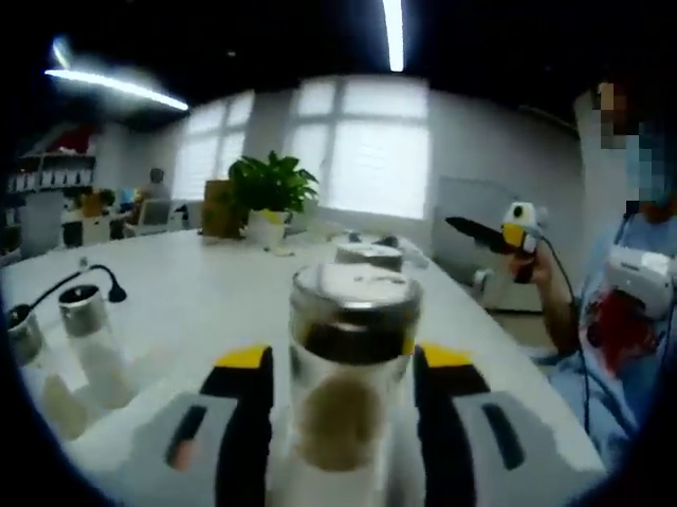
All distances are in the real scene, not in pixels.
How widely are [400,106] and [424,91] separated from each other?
400 mm

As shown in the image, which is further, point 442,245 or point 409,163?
point 409,163

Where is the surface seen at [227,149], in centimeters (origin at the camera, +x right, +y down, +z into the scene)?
(-168.0, -146.4, 261.6)

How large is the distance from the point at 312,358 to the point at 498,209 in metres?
2.294

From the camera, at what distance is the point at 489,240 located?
0.331 metres

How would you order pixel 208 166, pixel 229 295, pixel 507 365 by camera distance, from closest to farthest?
pixel 507 365, pixel 229 295, pixel 208 166

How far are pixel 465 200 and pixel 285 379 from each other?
211.4 cm

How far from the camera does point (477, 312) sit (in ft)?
1.188

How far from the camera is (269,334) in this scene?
0.243m

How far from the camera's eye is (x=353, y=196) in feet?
7.731

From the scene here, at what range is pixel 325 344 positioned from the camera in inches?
2.90

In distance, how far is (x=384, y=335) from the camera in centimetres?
7.3

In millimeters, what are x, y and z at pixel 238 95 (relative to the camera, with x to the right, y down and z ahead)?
(-1627, -2385, 2471)

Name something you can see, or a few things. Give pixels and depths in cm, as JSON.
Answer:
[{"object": "white table", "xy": [212, 285], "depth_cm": 35.4}, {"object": "potted plant", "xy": [271, 190], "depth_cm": 77.5}, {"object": "seasoning bottle", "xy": [349, 359], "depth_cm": 7.3}]

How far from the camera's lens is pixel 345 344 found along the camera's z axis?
0.072m

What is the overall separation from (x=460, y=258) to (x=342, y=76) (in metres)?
2.533

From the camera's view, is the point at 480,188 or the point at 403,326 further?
the point at 480,188

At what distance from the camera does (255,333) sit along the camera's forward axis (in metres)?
0.240
